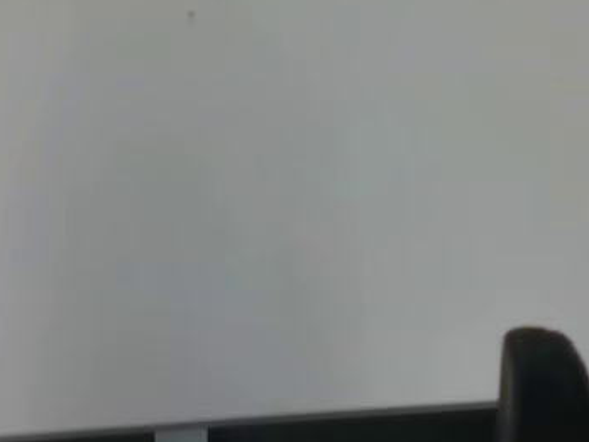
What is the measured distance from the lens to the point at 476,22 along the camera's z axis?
1.758 ft

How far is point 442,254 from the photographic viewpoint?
0.487 m

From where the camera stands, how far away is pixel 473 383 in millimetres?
463

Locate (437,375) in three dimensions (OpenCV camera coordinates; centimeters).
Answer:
(6.4, 6.9, 46.6)

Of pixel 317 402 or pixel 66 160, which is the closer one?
pixel 317 402

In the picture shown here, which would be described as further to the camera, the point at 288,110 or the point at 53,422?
the point at 288,110

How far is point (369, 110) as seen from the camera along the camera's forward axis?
518 mm

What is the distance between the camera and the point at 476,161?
1.658 feet

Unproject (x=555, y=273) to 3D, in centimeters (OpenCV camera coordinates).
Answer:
(12.2, 2.5, 48.2)

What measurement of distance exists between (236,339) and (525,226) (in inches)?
5.78

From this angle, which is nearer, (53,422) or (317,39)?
(53,422)

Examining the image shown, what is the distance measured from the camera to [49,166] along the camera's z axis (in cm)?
51.2

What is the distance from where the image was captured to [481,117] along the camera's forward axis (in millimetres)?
515

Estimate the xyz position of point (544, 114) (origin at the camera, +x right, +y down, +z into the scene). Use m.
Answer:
(0.125, -0.054, 0.514)

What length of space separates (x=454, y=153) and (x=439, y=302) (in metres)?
0.078

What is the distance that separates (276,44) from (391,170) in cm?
9.2

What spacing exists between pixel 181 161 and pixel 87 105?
58 mm

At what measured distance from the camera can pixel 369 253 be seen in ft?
1.605

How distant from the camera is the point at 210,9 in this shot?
21.41 inches

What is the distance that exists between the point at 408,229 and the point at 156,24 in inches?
6.79

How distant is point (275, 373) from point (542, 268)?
134 mm
